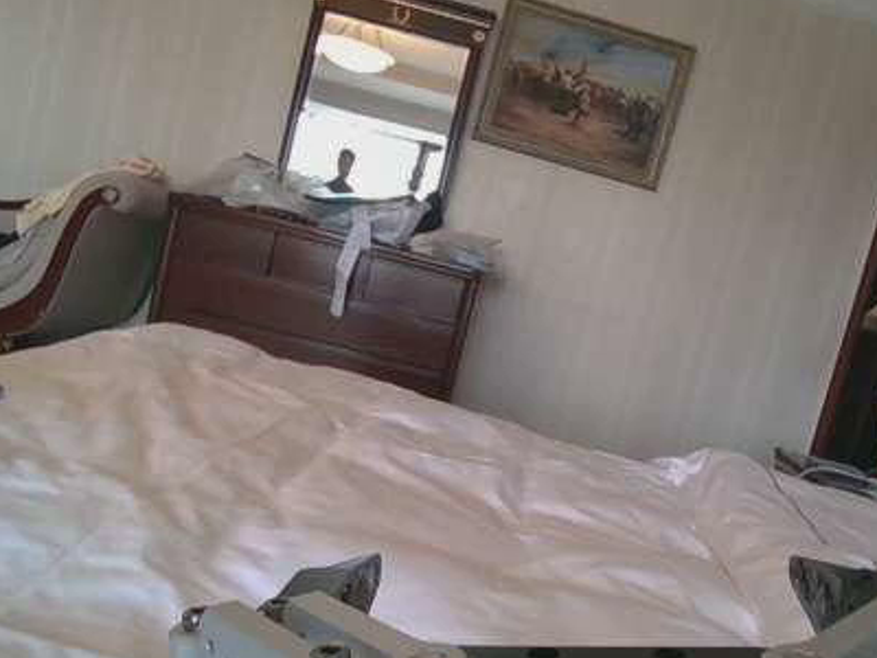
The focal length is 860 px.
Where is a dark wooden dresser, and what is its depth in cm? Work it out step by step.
Position in the image: (251, 275)
Endpoints: (165, 254), (463, 335)
Size in pixels = √((463 - 165)² + (335 - 254)²) = 309 px
Actual size ≈ 114.1 cm
Depth = focal length × actual size / size in pixels = 860 × 114.1 / 309 = 317.6 cm
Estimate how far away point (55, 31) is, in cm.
351.8
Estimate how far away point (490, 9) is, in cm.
355.9
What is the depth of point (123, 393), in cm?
117.5
